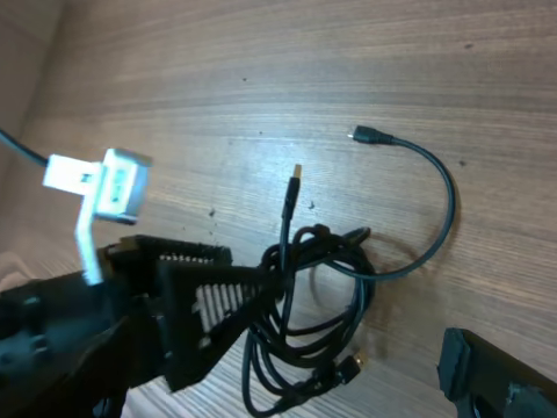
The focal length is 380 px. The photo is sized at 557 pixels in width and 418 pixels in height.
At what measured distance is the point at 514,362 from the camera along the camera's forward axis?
0.071 metres

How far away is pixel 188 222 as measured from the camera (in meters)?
0.484

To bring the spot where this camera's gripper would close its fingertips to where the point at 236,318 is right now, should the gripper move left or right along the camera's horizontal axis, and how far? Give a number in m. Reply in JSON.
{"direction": "left", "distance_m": 0.028}

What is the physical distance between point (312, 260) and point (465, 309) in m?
0.127

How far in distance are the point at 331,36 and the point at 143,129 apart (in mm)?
320

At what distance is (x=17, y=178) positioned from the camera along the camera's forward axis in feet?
2.598

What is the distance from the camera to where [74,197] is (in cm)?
65.1

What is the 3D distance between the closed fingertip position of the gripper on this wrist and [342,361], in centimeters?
25.1

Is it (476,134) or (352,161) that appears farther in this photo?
(352,161)

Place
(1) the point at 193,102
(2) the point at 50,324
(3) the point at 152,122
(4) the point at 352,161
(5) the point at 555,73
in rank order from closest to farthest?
(2) the point at 50,324
(5) the point at 555,73
(4) the point at 352,161
(1) the point at 193,102
(3) the point at 152,122

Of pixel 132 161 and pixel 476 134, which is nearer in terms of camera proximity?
pixel 132 161

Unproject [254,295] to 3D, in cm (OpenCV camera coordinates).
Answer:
(-1.4, 5.3, 23.0)

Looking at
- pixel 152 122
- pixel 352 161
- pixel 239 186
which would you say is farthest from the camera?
pixel 152 122

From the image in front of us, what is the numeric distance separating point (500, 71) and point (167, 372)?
341 mm

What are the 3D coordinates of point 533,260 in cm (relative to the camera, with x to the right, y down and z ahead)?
(19.1, 3.9, 27.3)

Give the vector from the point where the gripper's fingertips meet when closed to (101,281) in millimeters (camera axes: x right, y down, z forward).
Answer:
(-97, 4, 107)

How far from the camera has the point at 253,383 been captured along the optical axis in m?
0.378

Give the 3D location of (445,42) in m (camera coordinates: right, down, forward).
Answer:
(0.157, -0.157, 0.347)

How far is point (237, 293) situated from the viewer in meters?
0.220

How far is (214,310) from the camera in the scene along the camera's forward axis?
20.8cm

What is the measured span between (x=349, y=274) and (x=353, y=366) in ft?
0.258

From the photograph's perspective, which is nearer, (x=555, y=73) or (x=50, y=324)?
(x=50, y=324)

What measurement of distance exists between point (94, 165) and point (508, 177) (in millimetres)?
299

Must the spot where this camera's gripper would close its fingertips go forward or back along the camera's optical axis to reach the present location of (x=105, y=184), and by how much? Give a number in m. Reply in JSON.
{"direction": "forward", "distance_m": 0.117}

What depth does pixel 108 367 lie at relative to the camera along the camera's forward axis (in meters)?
0.083

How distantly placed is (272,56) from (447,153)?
0.253 m

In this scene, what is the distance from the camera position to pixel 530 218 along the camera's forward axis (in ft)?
0.917
